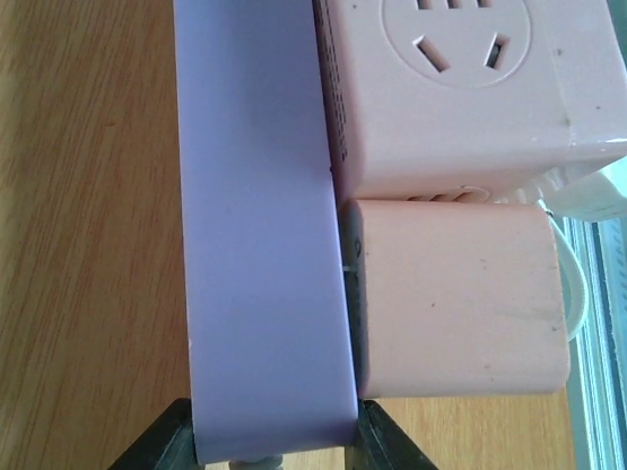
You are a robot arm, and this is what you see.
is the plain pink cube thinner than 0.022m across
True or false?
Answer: false
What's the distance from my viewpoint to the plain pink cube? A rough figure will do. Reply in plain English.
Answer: Roughly 0.08m.
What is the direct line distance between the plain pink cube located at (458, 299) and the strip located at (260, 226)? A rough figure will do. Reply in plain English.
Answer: About 0.04m apart.
